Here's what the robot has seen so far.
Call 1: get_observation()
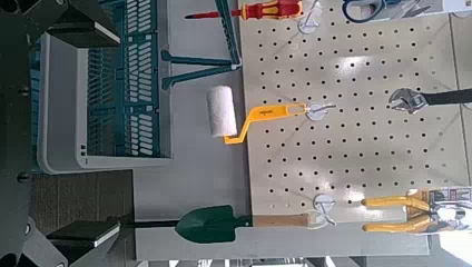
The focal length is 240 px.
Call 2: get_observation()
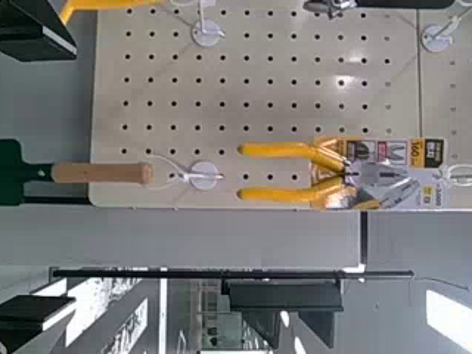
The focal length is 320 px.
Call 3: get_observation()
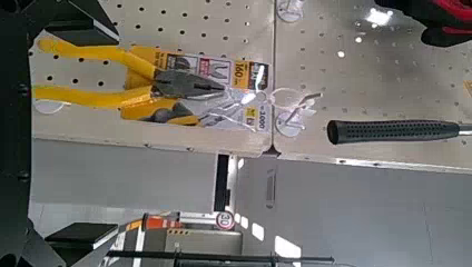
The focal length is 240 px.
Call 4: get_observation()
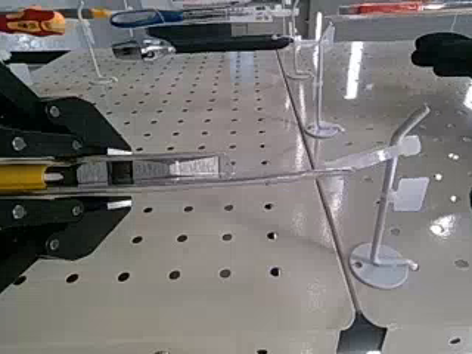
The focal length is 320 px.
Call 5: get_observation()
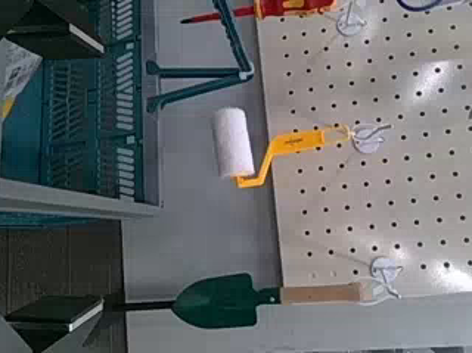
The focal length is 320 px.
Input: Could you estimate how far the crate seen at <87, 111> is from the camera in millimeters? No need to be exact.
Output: 389 mm
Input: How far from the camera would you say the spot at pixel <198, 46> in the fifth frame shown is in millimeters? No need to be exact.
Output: 537 mm
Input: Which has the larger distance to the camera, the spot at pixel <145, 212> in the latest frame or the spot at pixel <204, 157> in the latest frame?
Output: the spot at pixel <204, 157> in the latest frame
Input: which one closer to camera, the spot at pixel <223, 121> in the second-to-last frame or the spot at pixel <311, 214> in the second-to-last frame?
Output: the spot at pixel <311, 214> in the second-to-last frame
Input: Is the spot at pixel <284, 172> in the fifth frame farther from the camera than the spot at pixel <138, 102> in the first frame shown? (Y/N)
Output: Y
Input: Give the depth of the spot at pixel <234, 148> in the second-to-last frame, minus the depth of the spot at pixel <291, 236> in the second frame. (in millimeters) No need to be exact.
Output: -105 mm
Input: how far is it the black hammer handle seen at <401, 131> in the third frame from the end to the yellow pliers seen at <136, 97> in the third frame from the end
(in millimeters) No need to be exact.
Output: 252 mm
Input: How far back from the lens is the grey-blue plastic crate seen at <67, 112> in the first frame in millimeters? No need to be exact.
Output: 166 mm
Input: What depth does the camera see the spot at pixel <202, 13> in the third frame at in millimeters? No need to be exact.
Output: 334 mm
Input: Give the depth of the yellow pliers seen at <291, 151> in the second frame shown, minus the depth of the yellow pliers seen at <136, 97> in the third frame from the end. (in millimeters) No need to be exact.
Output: 87 mm
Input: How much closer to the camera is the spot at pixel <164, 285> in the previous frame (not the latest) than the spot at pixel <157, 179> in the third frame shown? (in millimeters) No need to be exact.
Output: 116 mm
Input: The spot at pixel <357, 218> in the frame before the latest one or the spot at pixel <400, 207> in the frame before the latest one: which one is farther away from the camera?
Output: the spot at pixel <357, 218> in the frame before the latest one
